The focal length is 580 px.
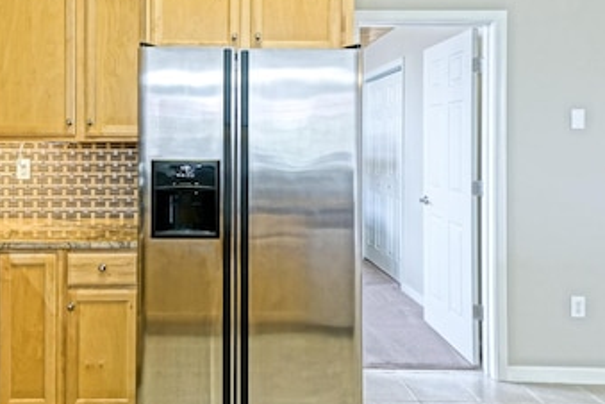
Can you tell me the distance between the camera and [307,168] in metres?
2.34

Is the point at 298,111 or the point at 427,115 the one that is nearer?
the point at 298,111

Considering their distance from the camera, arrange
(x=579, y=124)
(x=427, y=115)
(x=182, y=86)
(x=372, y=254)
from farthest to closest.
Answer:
1. (x=372, y=254)
2. (x=427, y=115)
3. (x=579, y=124)
4. (x=182, y=86)

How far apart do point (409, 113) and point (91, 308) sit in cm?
367

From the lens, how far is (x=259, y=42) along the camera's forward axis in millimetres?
2689

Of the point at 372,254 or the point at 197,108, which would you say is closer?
the point at 197,108

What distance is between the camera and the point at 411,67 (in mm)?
5305

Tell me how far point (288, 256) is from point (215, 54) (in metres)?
0.86

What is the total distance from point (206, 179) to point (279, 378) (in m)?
0.85

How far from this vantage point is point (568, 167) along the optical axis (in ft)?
11.4

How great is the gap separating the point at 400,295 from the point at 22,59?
3816 mm

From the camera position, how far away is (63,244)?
8.09 feet

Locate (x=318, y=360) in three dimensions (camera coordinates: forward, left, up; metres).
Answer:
(2.42, -0.05, -0.63)

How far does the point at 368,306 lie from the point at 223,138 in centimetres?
303

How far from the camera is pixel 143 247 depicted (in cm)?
229

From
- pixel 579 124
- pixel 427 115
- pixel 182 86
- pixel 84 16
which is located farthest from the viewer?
pixel 427 115

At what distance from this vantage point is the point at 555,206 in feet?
11.4

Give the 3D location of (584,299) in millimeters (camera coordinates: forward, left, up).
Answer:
(3526, -1537, -525)

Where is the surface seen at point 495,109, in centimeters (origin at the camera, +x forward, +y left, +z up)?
(342, -107, 53)

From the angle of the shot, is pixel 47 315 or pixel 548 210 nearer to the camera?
pixel 47 315

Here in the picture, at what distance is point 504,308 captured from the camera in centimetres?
349

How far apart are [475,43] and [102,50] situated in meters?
2.17

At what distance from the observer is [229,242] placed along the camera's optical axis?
2326 mm
